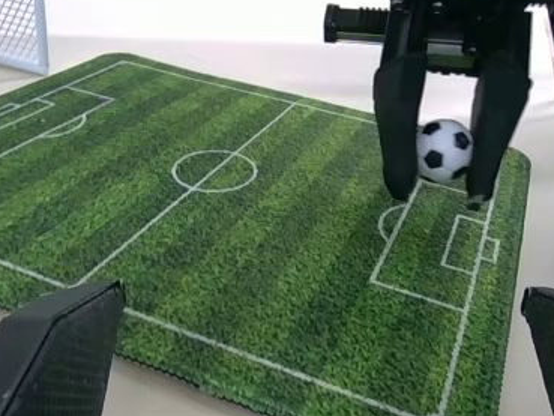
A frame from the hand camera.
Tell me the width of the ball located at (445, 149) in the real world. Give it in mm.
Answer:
21 mm.
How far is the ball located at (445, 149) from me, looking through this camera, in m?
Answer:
0.223 m.
